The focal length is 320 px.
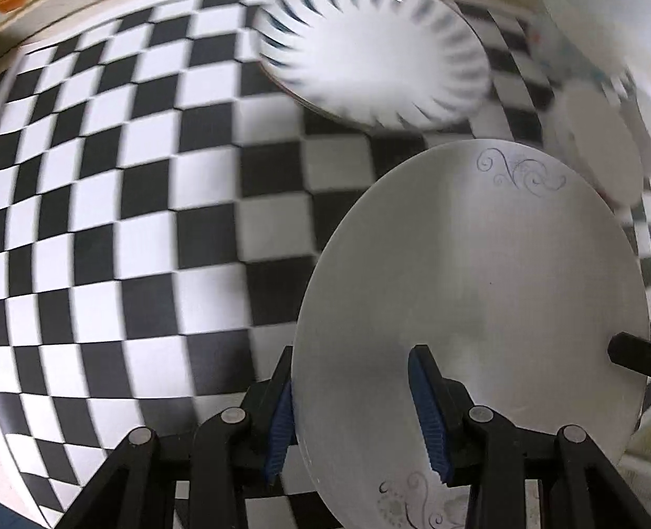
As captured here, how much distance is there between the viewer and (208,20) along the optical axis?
0.24 m

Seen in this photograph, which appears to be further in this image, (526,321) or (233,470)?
(526,321)

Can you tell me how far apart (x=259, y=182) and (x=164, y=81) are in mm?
144

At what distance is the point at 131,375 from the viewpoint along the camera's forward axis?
19.5 centimetres

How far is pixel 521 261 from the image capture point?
6.04 inches

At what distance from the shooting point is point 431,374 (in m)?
0.10

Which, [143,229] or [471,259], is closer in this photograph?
[471,259]

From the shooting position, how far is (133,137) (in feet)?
0.72

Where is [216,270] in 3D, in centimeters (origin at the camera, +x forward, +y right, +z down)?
(21.2, -7.5, 0.4)

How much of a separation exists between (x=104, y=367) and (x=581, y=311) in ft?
1.06

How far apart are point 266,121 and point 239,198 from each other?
0.219 feet

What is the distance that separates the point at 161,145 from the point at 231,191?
0.08 metres

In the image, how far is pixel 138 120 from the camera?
0.22 meters

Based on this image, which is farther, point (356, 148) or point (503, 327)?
point (356, 148)

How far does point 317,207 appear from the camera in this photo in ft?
0.73

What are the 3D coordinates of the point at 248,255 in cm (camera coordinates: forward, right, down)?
(21.6, -5.3, -0.6)

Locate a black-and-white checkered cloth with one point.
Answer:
(116, 227)

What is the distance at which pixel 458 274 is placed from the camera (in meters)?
0.15
